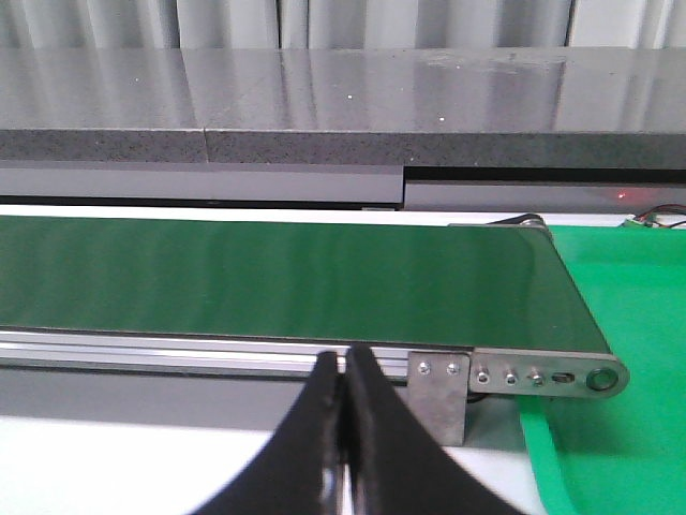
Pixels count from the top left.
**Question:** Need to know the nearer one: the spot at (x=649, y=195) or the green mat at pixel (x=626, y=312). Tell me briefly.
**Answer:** The green mat at pixel (x=626, y=312), it seems.

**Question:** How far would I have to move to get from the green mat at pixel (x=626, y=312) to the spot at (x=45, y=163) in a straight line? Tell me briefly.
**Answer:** Around 63.0 centimetres.

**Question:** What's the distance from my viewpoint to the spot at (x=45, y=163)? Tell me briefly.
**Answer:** 62.8 centimetres or so.

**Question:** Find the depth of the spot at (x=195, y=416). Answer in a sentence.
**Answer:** The camera is 34.8 centimetres from the spot at (x=195, y=416).

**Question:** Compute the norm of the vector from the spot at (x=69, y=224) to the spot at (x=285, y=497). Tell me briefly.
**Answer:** Somewhere around 43.4 centimetres.

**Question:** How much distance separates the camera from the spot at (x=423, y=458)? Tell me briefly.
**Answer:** Around 7.2 centimetres.

